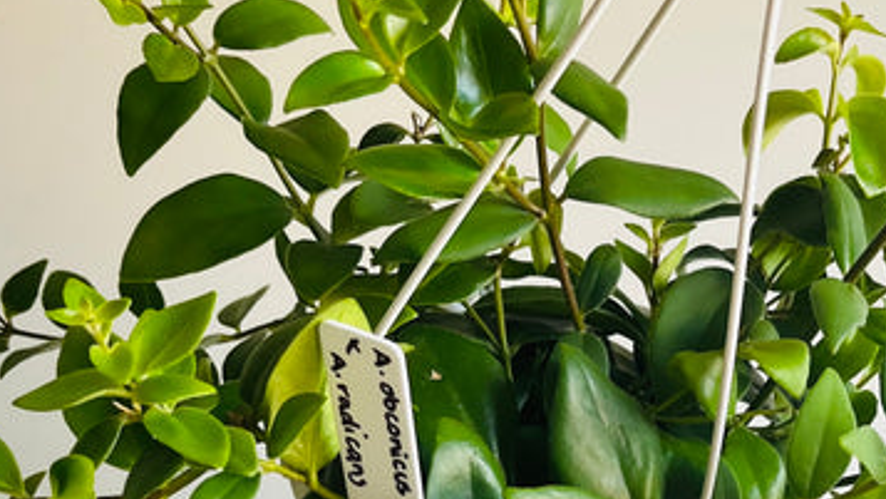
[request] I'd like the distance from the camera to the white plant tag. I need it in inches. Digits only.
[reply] 25
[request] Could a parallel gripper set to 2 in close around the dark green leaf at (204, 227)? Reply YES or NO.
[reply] YES
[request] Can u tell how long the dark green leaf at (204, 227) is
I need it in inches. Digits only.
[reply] 2
